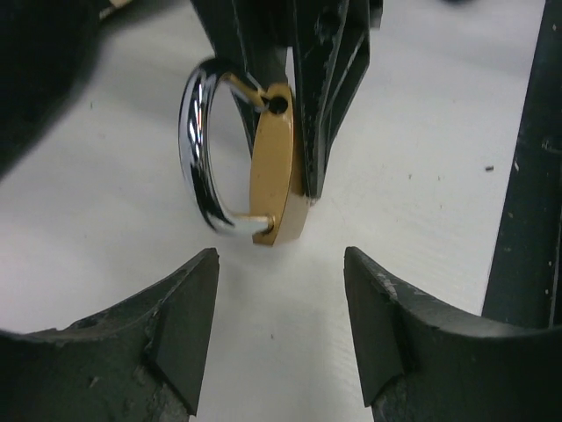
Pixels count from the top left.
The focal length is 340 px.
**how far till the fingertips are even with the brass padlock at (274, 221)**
0.006 metres

